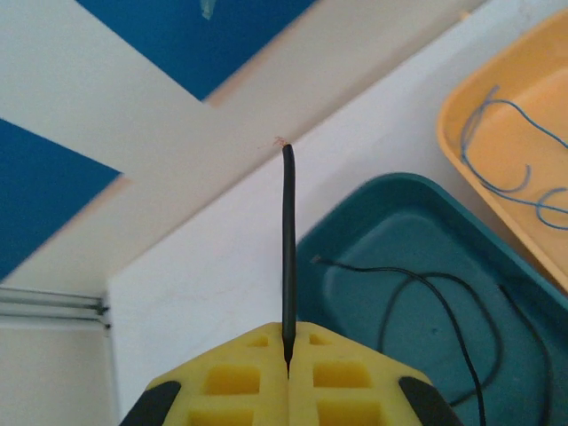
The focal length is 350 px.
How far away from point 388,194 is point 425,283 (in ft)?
0.285

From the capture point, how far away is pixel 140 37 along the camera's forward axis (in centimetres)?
28.4

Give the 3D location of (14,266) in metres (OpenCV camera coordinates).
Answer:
(-0.346, 0.069, 0.442)

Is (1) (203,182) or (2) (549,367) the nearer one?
(2) (549,367)

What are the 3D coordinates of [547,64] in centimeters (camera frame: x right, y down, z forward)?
(22.6, -12.7, 29.7)

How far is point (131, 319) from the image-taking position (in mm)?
495

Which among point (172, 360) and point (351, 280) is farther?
point (172, 360)

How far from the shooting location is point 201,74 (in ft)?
1.085

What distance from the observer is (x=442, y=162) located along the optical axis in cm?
34.3

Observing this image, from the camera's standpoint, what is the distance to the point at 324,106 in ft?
1.394

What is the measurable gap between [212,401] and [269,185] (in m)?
0.390

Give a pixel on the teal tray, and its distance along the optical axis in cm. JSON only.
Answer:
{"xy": [382, 185], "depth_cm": 30.5}

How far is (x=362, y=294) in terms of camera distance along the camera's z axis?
0.341m

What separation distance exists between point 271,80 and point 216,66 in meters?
0.061

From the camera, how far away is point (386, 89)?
0.401 meters

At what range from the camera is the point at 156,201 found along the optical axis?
448 mm

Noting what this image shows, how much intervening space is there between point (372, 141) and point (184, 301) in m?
0.309

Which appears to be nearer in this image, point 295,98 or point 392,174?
point 392,174
